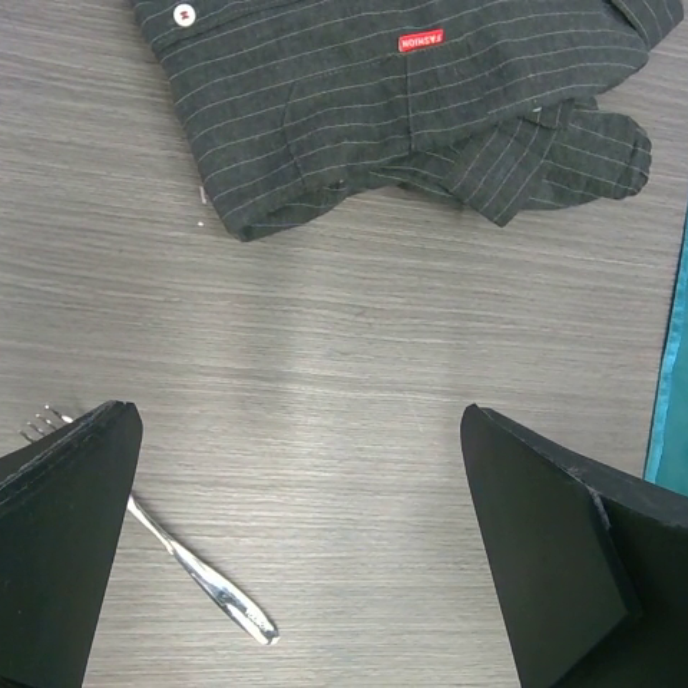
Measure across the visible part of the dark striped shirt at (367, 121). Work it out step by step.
Physical size: about 26.5 cm
Edges: (179, 121), (634, 121)
Apparent size = 634 - 179 = 455 px
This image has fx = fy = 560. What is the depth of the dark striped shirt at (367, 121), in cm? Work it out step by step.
Distance = focal length * physical size / apparent size = 560 * 26.5 / 455 = 32.6 cm
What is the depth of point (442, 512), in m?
0.363
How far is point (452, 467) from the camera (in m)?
0.365
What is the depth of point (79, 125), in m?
0.328
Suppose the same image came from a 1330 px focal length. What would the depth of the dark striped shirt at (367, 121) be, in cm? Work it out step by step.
Distance = focal length * physical size / apparent size = 1330 * 26.5 / 455 = 77.5 cm
